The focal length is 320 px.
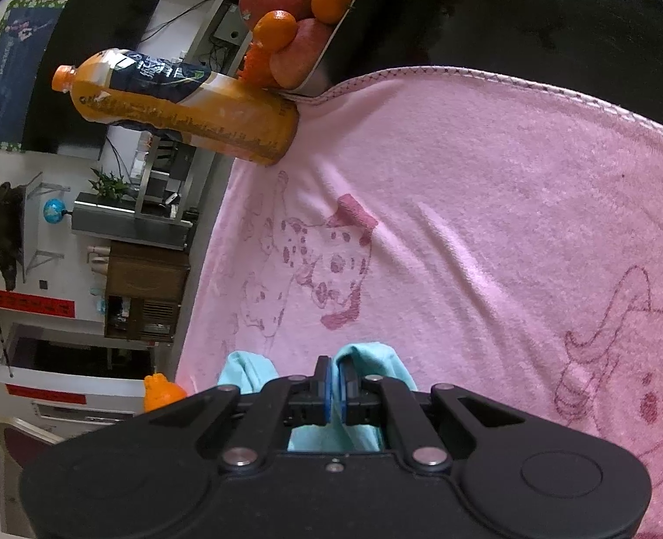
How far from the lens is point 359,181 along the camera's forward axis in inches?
9.50

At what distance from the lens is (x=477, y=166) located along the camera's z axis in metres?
0.163

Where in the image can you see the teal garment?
(373, 356)

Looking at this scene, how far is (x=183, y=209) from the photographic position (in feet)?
7.025

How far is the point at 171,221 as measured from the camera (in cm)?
202.9

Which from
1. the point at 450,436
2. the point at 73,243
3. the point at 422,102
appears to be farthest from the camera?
the point at 73,243

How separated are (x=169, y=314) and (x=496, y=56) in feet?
8.400

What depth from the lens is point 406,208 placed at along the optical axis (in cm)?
20.1

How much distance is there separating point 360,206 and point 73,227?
2318mm

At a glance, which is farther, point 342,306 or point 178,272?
point 178,272

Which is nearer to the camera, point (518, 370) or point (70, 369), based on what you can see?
point (518, 370)

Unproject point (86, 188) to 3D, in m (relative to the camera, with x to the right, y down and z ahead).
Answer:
(-1.723, -0.594, 1.757)

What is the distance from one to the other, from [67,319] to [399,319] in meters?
3.261

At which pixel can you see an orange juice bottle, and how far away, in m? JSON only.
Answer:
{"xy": [190, 111], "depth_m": 0.280}

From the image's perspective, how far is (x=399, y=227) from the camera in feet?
0.670

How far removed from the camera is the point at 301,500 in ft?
0.139

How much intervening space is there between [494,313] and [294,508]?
0.136 meters

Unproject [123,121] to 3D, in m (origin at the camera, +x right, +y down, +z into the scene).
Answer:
(-0.217, -0.157, 0.261)

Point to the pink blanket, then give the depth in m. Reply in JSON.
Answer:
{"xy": [460, 223], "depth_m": 0.169}

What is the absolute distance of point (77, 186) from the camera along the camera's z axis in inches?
67.57
